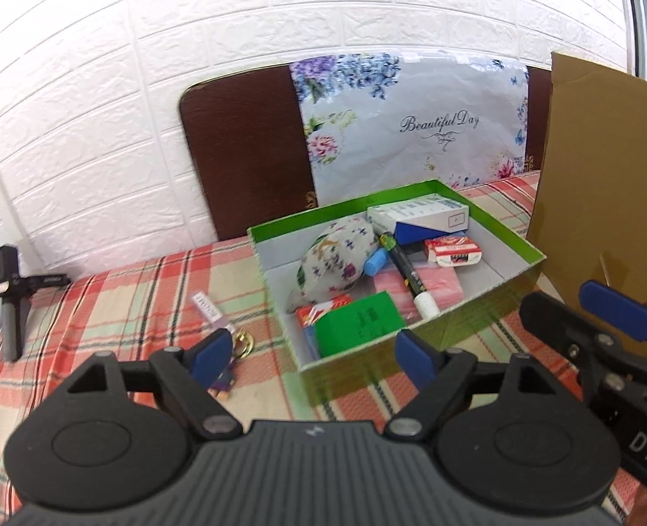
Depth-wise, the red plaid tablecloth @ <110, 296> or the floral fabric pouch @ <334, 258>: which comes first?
The floral fabric pouch

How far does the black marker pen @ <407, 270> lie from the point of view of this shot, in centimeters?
Roughly 31.0 cm

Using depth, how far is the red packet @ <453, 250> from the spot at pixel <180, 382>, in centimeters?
Roughly 31.9 cm

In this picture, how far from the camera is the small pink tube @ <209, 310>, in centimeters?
Roughly 34.7 cm

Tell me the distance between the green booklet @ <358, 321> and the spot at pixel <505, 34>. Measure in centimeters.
Roughly 61.1 cm

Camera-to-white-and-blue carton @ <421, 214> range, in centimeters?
Roughly 35.6 cm

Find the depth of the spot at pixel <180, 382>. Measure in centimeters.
Roughly 7.4 cm

